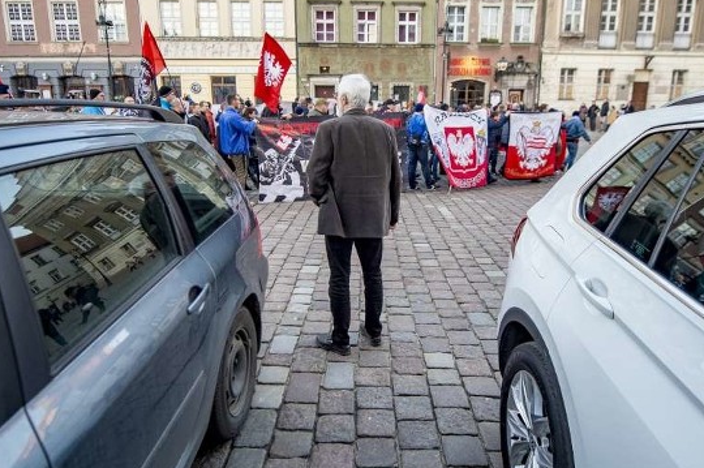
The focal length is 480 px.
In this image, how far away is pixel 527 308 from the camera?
2.13 m

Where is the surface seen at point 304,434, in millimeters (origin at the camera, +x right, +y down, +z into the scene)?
(-262, 1103, 2741)

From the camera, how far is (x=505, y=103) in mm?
26405

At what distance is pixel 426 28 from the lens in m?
25.8

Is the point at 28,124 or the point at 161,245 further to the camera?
the point at 161,245

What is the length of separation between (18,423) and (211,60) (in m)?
27.5

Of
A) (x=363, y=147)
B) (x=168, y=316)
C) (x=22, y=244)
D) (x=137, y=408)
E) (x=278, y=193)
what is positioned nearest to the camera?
(x=22, y=244)

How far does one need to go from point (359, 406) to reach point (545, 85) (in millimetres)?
27351

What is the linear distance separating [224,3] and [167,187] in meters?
26.7

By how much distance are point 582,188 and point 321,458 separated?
188 centimetres

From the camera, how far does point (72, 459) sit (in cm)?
118

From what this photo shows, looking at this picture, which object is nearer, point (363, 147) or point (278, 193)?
point (363, 147)

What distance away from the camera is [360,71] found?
26.2 metres

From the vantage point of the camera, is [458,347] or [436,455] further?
[458,347]

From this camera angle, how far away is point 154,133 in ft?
7.32

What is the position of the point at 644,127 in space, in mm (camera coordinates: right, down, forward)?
(1244, -458, 2010)

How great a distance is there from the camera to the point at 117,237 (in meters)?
1.73

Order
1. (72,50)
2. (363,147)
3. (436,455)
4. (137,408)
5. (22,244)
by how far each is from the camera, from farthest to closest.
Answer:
(72,50), (363,147), (436,455), (137,408), (22,244)

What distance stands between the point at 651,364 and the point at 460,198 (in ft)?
27.1

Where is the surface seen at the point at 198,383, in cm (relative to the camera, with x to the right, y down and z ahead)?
(-62, 60, 199)

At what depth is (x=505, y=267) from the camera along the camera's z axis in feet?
17.8

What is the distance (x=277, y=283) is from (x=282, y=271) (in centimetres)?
34

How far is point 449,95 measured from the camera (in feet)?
86.5
